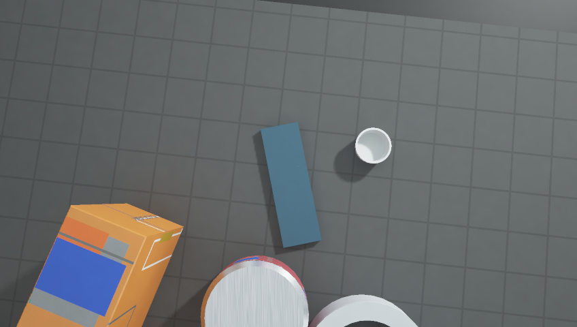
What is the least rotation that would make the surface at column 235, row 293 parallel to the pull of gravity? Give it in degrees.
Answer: 90 deg
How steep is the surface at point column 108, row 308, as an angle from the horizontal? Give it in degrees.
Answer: 0 deg
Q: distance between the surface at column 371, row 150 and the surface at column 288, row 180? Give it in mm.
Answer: 78 millimetres
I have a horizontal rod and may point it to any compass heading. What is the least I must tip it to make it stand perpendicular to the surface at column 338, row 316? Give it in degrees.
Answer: 90 deg
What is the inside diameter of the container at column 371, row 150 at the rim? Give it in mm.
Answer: 28 millimetres
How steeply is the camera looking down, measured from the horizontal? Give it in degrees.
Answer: 85 deg
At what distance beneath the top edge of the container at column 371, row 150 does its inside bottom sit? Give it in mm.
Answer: 10 millimetres
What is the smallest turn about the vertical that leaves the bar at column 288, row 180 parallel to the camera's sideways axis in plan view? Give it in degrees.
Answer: 79 deg
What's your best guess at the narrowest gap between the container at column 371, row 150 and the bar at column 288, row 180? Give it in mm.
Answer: 45 millimetres
